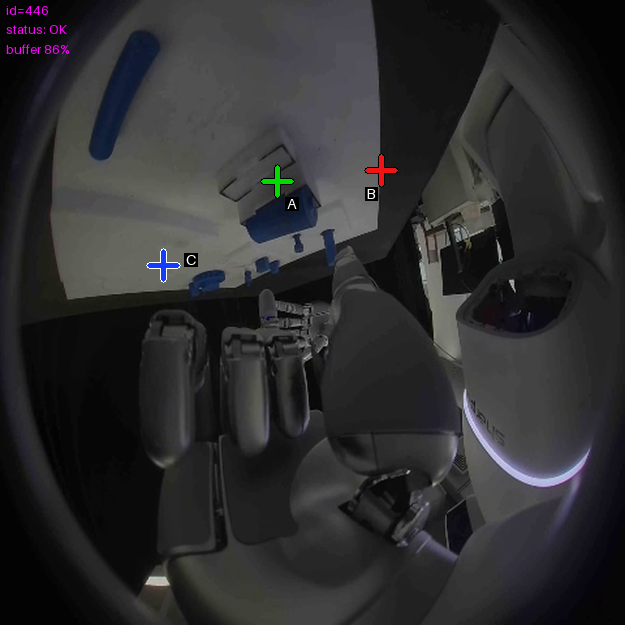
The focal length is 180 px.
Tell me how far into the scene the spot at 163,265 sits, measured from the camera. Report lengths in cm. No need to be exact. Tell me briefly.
Roughly 17 centimetres.
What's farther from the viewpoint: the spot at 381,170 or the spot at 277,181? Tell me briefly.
The spot at 381,170.
